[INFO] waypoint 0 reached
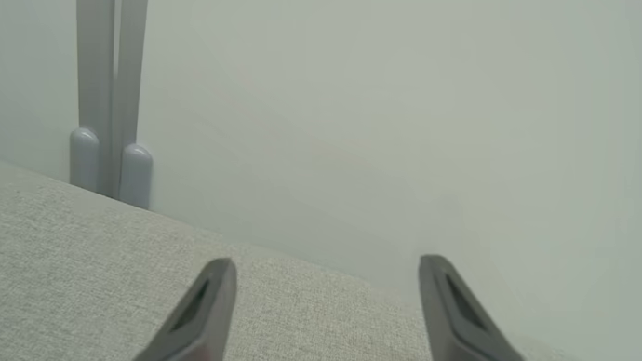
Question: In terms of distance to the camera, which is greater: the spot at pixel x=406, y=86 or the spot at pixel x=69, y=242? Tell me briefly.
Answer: The spot at pixel x=406, y=86.

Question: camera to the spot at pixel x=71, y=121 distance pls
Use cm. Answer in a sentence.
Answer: It's roughly 59.7 centimetres from the lens.

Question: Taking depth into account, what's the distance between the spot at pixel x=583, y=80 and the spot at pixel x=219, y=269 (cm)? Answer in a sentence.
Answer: My estimate is 51.5 centimetres.

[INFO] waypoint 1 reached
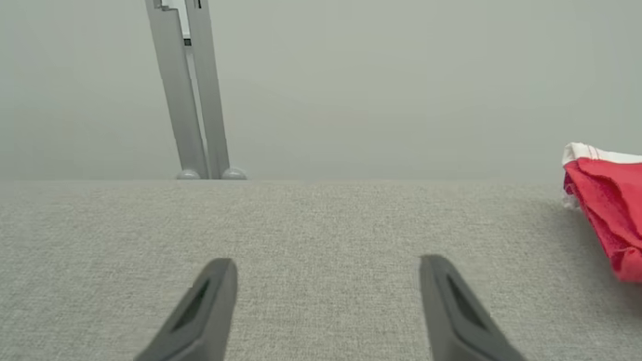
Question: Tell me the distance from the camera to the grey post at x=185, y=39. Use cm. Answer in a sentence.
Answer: That's 63.5 centimetres.

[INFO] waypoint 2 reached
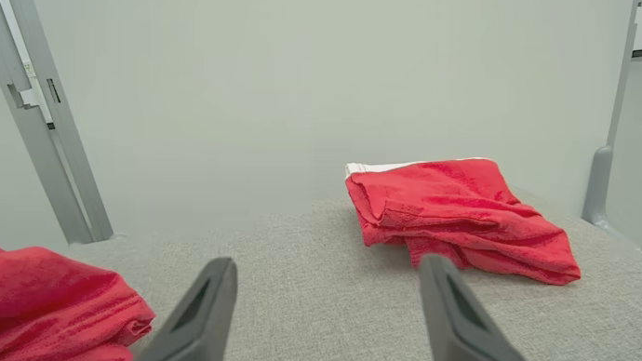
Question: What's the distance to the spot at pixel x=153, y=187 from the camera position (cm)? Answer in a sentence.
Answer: Its depth is about 75.5 centimetres.

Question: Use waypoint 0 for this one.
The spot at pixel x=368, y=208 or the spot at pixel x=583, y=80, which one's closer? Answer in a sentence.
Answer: That's the spot at pixel x=583, y=80.

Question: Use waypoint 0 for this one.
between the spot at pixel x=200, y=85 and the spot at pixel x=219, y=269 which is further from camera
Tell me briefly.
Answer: The spot at pixel x=200, y=85, by depth.

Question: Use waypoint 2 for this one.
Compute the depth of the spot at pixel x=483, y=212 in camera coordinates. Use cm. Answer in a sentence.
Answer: I'd say 32.7 centimetres.

